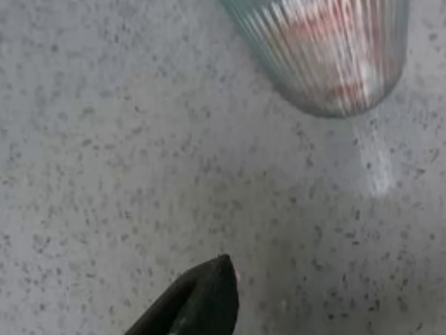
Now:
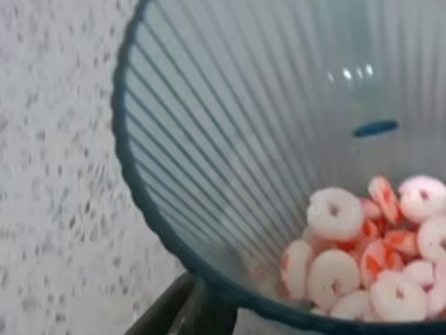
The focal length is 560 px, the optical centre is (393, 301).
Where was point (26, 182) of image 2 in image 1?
[77, 18]
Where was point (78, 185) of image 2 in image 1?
[114, 14]
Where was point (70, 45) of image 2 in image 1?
out of view
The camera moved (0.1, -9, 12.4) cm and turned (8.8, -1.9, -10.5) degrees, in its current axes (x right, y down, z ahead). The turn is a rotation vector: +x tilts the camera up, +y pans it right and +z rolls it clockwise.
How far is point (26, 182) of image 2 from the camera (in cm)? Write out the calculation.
Match in image 1: (77, 18)
Lens distortion: too large to triangulate
Estimated depth ~ 20.7 cm
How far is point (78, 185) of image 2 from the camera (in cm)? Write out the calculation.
Match in image 1: (114, 14)
Lens distortion: too large to triangulate
Estimated depth ~ 20.6 cm
